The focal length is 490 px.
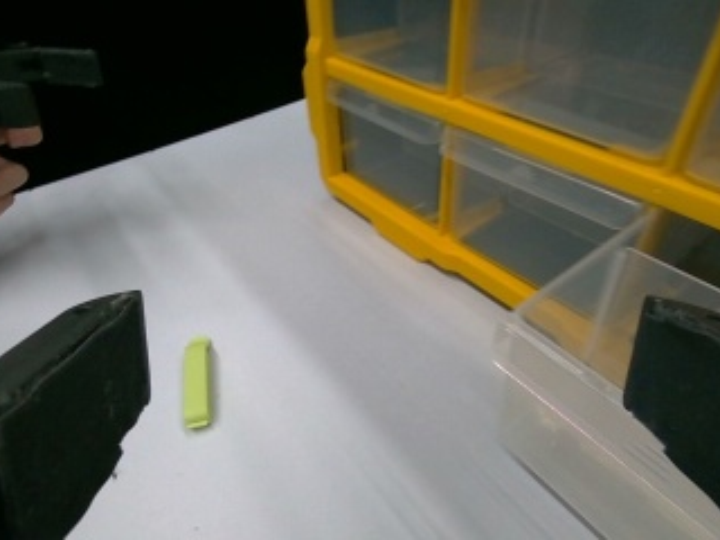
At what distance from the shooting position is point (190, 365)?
28.0 centimetres

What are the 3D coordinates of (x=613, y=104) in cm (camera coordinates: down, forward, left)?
(-7.0, 21.2, -10.7)

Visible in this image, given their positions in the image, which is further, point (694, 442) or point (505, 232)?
point (505, 232)

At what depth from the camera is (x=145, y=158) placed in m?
0.511

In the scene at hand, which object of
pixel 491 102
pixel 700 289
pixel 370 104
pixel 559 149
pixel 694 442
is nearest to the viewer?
pixel 694 442

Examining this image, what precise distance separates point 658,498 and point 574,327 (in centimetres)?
7.5

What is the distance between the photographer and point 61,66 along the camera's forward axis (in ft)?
1.124

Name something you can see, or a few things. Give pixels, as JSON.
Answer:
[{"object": "clear drawer", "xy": [590, 381]}]

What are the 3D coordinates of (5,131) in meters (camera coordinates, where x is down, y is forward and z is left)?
(-0.100, 0.337, 0.256)

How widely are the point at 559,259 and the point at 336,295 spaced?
0.463 ft

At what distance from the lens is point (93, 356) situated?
0.072 meters

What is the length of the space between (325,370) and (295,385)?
0.019 meters

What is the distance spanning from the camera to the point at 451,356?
28.8cm

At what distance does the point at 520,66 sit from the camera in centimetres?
23.8

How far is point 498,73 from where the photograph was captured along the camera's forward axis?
24.9cm

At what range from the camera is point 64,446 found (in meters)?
0.065

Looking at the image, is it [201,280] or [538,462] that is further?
[201,280]

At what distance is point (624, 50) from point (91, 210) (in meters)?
0.428
